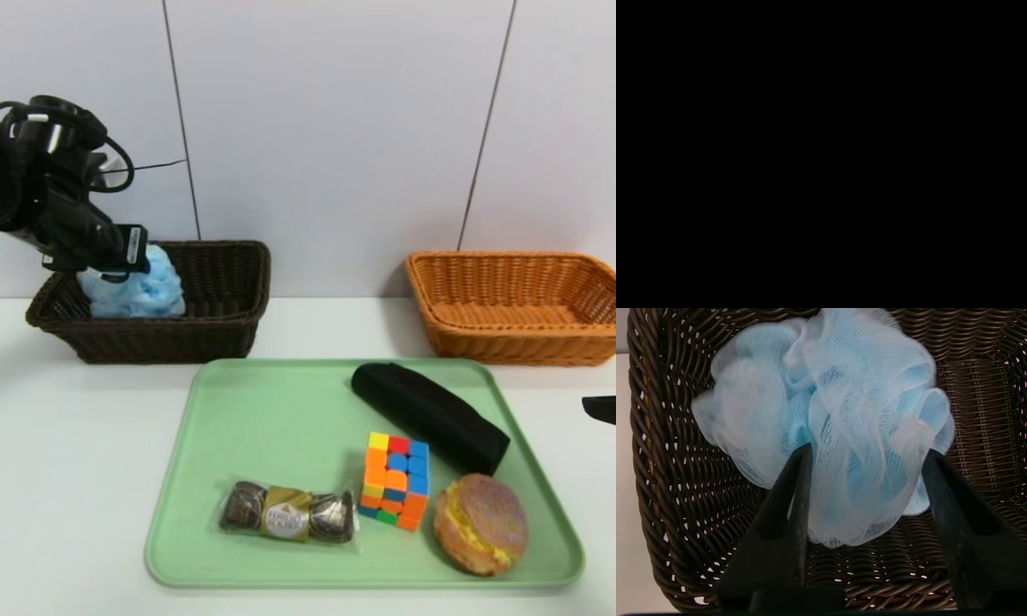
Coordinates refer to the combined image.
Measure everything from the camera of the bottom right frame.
How far away from the viewer does pixel [619, 533] sit? The distance between the lens and pixel [619, 533] is 269 millimetres.
How far is pixel [1026, 444] from where the picture was taken? The z-distance from the camera to pixel [1026, 444] is 227 millimetres.
Please tell me the depth of pixel [992, 431] as seen from the camera. Pixel [992, 431] sits 236 millimetres from the camera.
Please tell me whether pixel [723, 556] or pixel [908, 526] is farther from the camera. Of pixel [723, 556] and pixel [908, 526], the more distant from the viewpoint is pixel [908, 526].
Guess how far pixel [629, 506] is from the lens. Relative to the camera, pixel [629, 506] sits at a depth of 270 millimetres.
depth of pixel [627, 433] Measured from the camera, pixel [627, 433] is 277 millimetres away.
Work out how far pixel [627, 433] is from pixel [992, 431]. Going straight from pixel [627, 433] to pixel [992, 431] covers 340 millimetres.
